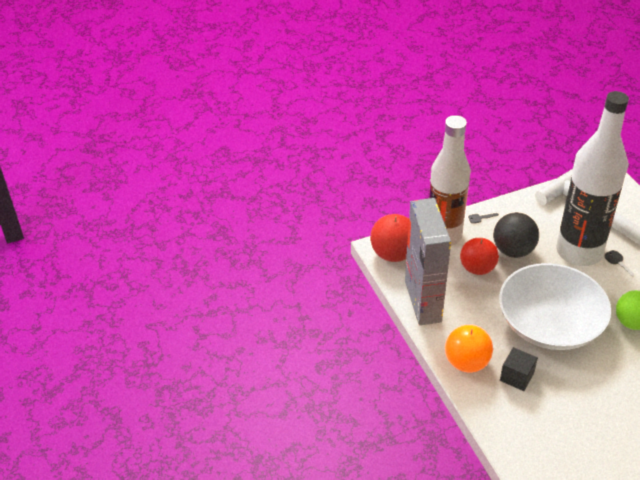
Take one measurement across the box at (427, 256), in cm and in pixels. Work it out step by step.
Physical size ≈ 19.5 cm
Edges: (423, 324), (432, 198)
Apparent size = √((432 - 423)² + (324 - 198)²) = 126 px
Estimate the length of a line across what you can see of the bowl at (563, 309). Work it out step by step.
Physical size ≈ 16.0 cm
Edges: (501, 289), (607, 324)
Apparent size = √((607 - 501)² + (324 - 289)²) = 112 px
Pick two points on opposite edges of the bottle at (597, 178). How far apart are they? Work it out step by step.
Physical size ≈ 7.3 cm
Edges: (573, 172), (622, 184)
Apparent size = √((622 - 573)² + (184 - 172)²) = 50 px
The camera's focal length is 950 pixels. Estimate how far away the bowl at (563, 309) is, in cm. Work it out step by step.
Depth = focal length × physical size / apparent size = 950 × 16.0 / 112 = 135.7 cm
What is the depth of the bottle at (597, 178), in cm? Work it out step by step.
Depth = focal length × physical size / apparent size = 950 × 7.3 / 50 = 138.7 cm
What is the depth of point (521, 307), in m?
1.436
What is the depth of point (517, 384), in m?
1.330
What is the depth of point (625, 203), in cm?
160.7
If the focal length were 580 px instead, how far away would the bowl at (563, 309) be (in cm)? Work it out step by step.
Depth = focal length × physical size / apparent size = 580 × 16.0 / 112 = 82.9 cm
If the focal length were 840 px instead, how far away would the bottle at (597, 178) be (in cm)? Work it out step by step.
Depth = focal length × physical size / apparent size = 840 × 7.3 / 50 = 122.6 cm
